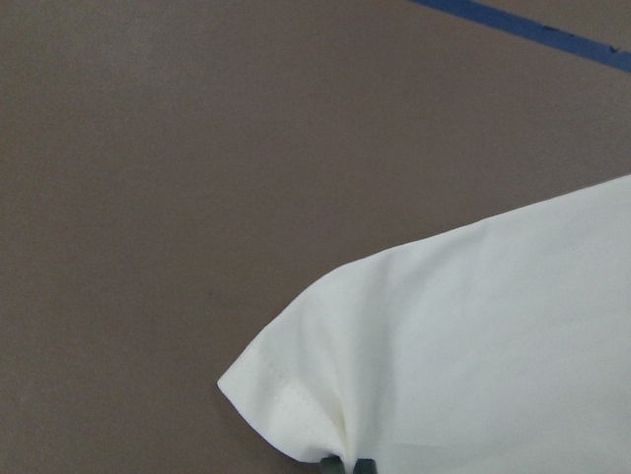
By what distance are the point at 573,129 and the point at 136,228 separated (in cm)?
18.2

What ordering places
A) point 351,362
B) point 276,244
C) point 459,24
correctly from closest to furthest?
point 351,362, point 276,244, point 459,24

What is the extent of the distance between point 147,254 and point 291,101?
85 mm

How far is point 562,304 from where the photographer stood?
0.173 m

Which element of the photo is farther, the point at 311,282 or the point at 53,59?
the point at 53,59

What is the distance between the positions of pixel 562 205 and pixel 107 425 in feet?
0.625

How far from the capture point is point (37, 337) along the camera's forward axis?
0.558ft

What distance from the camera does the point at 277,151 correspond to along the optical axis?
18.7 centimetres

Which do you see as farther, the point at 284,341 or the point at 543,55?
the point at 543,55

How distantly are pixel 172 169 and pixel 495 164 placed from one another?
131 mm

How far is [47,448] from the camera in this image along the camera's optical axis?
162 millimetres

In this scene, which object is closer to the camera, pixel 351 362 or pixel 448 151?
pixel 351 362

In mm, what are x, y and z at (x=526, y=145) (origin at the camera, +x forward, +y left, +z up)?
(189, -87, 39)

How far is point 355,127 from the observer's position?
190 mm

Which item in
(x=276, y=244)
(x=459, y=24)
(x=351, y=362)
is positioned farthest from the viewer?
(x=459, y=24)

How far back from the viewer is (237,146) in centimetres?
18.7

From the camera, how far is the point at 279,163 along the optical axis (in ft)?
0.610

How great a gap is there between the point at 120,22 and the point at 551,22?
0.621 ft

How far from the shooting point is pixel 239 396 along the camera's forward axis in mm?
163

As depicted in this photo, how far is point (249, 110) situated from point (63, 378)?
12.5cm

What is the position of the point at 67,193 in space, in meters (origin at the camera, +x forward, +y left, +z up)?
(0.183, 0.099, 0.019)

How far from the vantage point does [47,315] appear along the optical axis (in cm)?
17.2

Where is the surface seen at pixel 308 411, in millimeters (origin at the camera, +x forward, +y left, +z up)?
(157, 3, -59)
